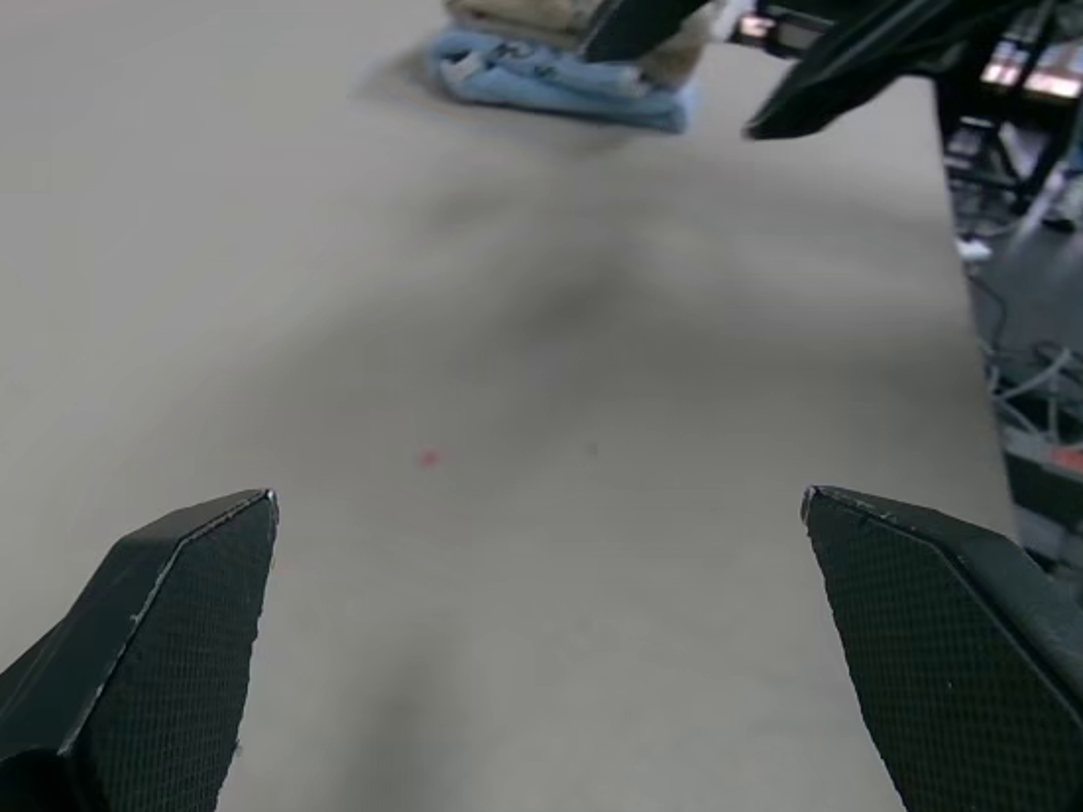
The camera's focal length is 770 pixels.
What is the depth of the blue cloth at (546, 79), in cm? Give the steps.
Real size ≈ 16.1 cm
Edge pixels: (428, 58), (689, 106)
Size in pixels = sqrt((689 - 428)^2 + (106 - 58)^2) = 265 px
Depth = focal length * real size / size in pixels = 770 * 16.1 / 265 = 46.8 cm
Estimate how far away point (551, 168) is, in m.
0.397
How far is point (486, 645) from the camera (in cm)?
17.7
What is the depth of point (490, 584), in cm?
18.9
